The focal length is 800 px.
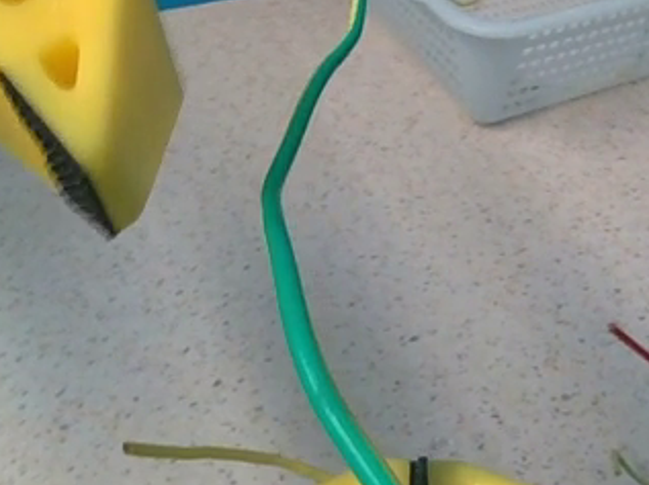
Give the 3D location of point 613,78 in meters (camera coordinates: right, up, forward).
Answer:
(0.213, 0.121, 0.570)

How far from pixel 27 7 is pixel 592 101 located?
0.543m

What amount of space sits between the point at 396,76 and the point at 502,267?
8.03 inches

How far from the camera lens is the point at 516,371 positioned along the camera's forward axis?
415 mm

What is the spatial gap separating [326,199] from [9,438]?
223 millimetres

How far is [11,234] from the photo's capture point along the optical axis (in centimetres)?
49.4

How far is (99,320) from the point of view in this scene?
448mm

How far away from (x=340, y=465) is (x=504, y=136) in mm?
273

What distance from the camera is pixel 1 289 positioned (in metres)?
0.465

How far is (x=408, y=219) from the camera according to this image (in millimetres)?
496

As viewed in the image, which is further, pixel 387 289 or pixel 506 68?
pixel 506 68

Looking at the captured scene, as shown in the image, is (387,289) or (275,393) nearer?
(275,393)

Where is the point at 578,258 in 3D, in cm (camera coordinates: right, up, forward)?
(15.2, -1.0, 46.9)

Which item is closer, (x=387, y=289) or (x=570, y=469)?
(x=570, y=469)

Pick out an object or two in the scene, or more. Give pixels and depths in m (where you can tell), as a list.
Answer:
- white basket [572,13]: 0.468 m
- green cable [273,217]

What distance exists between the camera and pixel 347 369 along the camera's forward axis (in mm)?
420

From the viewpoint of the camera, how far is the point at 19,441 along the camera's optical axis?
397 millimetres

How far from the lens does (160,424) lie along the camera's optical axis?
40.1 centimetres
